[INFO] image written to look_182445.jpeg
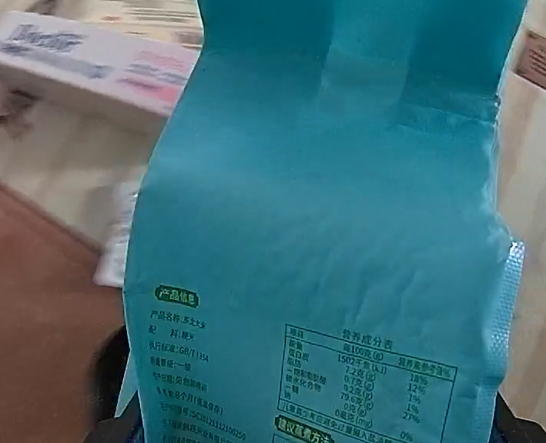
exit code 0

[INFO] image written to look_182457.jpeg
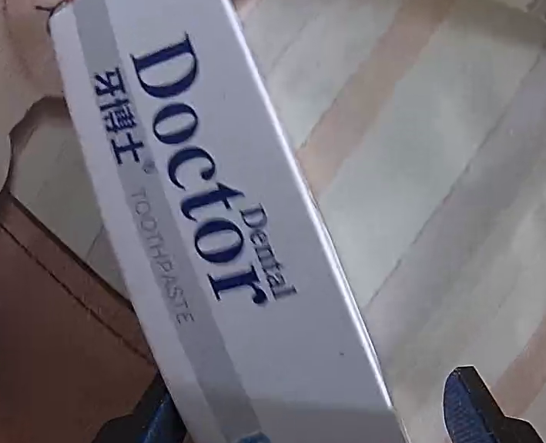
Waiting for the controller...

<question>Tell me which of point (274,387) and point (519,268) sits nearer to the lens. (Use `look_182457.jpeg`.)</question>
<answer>point (274,387)</answer>
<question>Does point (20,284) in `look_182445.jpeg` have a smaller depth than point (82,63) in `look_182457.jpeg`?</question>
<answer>Nope</answer>
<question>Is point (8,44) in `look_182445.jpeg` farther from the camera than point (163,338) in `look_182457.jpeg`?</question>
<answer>Yep</answer>
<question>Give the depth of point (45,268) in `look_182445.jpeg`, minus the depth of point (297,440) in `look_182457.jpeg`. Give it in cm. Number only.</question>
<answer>17.0</answer>
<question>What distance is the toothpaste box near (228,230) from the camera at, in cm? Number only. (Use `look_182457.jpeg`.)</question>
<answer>8.8</answer>
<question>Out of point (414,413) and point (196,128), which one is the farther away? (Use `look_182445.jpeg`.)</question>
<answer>point (196,128)</answer>
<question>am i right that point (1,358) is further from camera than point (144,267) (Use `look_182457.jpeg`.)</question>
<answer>Yep</answer>
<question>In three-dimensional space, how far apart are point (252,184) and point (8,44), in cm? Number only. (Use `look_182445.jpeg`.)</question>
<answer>28.7</answer>
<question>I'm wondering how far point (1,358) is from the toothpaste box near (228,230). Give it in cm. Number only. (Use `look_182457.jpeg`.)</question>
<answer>19.3</answer>
